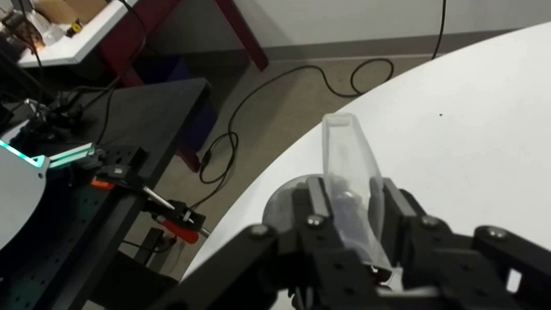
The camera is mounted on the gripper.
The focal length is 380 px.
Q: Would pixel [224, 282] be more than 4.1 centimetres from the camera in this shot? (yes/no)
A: yes
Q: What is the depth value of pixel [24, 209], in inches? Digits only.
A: 17
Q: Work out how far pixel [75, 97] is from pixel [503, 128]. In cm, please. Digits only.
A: 64
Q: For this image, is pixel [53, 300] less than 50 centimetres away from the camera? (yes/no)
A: yes
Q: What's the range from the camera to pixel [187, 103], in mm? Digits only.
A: 506
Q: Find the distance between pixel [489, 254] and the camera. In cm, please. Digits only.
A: 11
